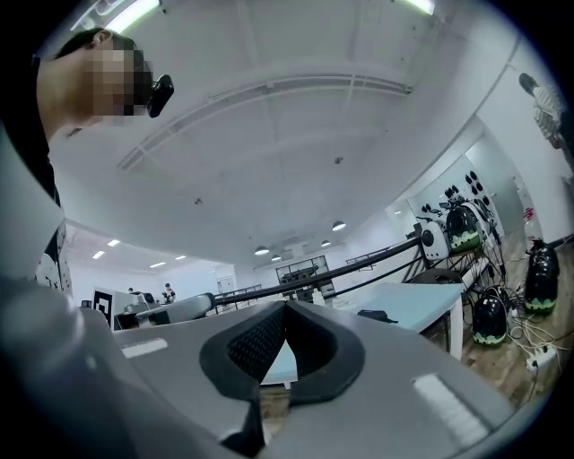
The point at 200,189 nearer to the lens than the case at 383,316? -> no
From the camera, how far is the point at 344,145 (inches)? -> 116 inches
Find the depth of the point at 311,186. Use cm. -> 422 centimetres
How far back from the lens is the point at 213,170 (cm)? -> 270 centimetres
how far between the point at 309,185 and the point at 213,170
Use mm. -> 2805 millimetres
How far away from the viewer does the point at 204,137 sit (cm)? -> 196 centimetres
